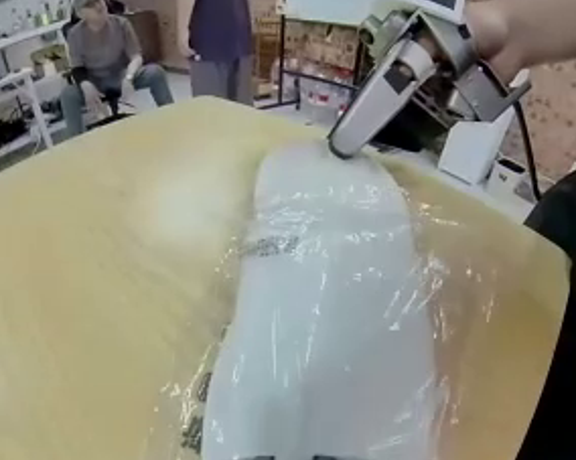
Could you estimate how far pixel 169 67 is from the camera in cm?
480.0

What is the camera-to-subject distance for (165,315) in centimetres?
17.1

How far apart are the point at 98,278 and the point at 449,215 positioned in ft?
0.968

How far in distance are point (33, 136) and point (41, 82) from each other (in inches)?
18.73

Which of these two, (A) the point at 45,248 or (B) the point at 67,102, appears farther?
(B) the point at 67,102

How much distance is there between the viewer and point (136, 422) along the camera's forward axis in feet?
0.387

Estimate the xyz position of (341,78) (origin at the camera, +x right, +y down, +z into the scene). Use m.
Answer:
(0.412, -1.213, 2.410)

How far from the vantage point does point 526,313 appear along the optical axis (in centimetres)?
18.2

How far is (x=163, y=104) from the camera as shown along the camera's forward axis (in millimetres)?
2224

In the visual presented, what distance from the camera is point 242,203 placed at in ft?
0.880

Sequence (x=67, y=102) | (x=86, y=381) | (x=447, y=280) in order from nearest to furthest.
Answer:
(x=86, y=381), (x=447, y=280), (x=67, y=102)

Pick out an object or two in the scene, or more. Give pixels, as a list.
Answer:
- plastic bag (319, 278)

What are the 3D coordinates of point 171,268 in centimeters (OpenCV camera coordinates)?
(-8.0, 2.4, 20.3)

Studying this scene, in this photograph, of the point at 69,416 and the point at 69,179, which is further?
the point at 69,179

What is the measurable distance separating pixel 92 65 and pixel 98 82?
12.5 centimetres

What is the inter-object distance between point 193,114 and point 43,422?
0.454 meters

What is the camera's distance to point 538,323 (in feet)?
0.570

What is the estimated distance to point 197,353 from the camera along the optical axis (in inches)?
5.94
